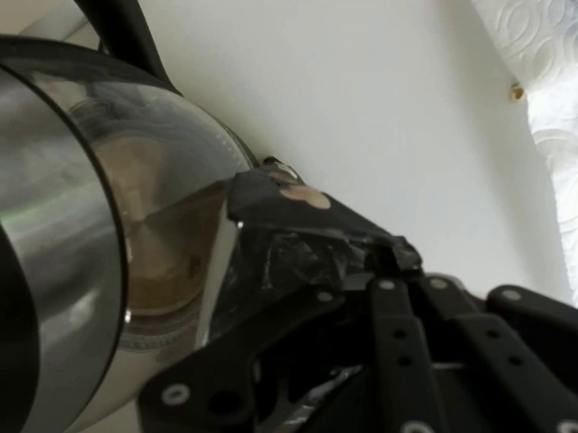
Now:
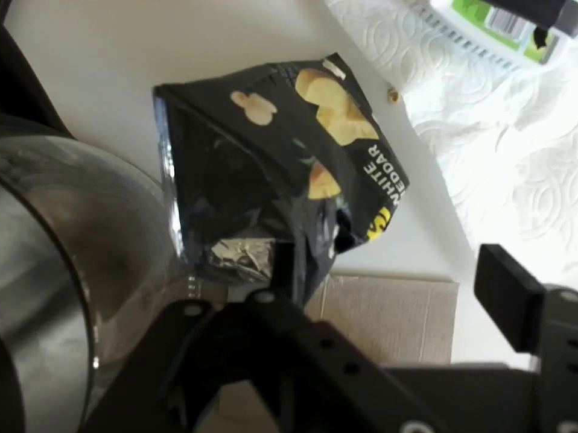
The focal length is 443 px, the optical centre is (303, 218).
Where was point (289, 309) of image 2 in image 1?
on the gripper
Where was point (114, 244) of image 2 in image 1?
[171, 205]
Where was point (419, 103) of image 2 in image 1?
[546, 106]
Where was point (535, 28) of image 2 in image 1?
out of view
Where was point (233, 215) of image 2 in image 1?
moved
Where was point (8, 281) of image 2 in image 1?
[50, 227]
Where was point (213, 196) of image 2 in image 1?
moved
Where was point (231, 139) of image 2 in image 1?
moved
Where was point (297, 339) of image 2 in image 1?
on the gripper
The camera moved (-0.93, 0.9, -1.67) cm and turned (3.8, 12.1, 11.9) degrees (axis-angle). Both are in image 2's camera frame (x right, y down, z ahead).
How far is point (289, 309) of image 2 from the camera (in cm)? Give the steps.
In image 1: it moves with the camera, so can't triangulate
Depth by eye ≈ 11.5 cm
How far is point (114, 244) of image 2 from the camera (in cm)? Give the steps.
In image 1: (171, 205)
Lens distortion: small
With the camera's turn undone = (171, 205) rotated by (-3.8, -12.1, -11.9) degrees = (64, 275)
Parallax in x = 64 - 114 = -50 px
Pixels from centre = 64 - 303 = -239 px
Depth = (focal length × move right - pixels from centre × move ahead) / parallax = (443 × (-0.93) - (-239) × (-1.67)) / (-50) = (-411.99 - 399.13) / (-50) = -811.12 / (-50) = 16.2 cm
